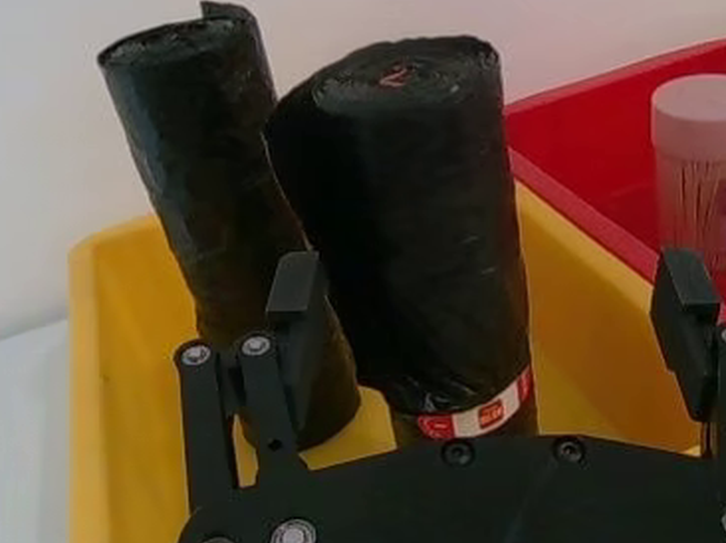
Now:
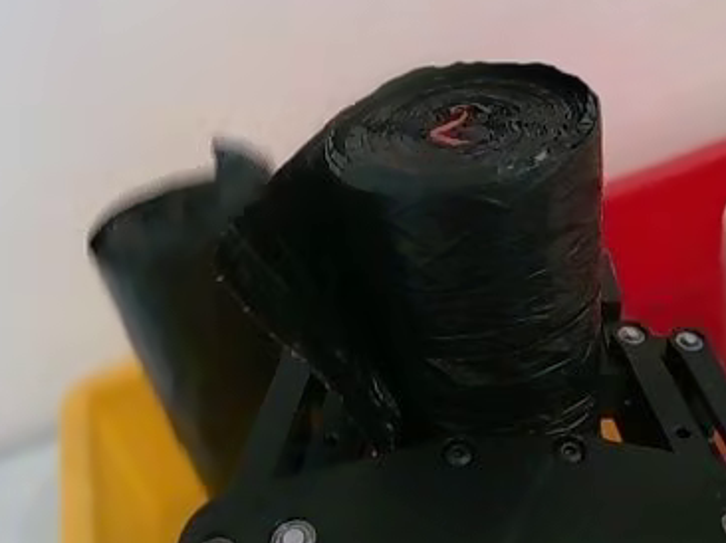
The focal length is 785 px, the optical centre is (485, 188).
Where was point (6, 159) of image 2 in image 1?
[29, 109]
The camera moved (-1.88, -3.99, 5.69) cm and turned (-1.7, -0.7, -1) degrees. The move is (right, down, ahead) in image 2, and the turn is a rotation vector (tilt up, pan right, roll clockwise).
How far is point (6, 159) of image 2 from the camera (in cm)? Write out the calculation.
Same point in image 1: (29, 109)
Lens distortion: small
Without the rotation = (29, 109) rotated by (1.7, 0.7, 1) degrees = (42, 78)
Disparity in y = 78 - 159 = -81 px
Pixels from centre = 78 - 188 = -110 px
Depth = (focal length × move down - pixels from centre × move ahead) / disparity = (785 × (-3.99) - (-110) × 5.69) / (-81) = (-3132.15 - (-625.9)) / (-81) = -2506.25 / (-81) = 30.9 cm
